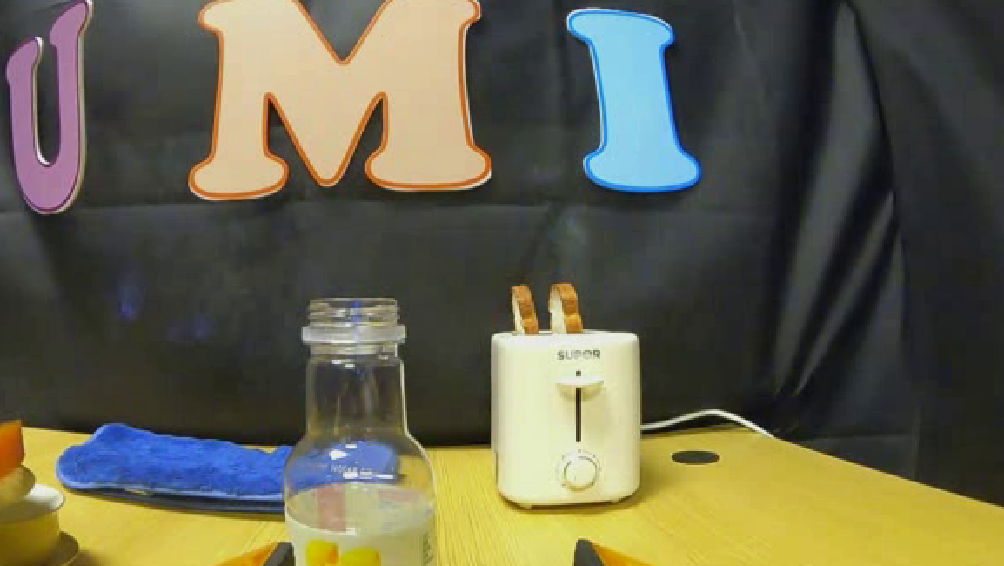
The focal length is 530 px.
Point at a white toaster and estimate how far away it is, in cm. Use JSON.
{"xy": [564, 371], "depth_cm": 44.9}
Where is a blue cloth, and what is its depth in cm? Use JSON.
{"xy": [153, 467], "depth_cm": 44.4}
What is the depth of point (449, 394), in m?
0.683
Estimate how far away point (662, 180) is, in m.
0.625
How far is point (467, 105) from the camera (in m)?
0.605
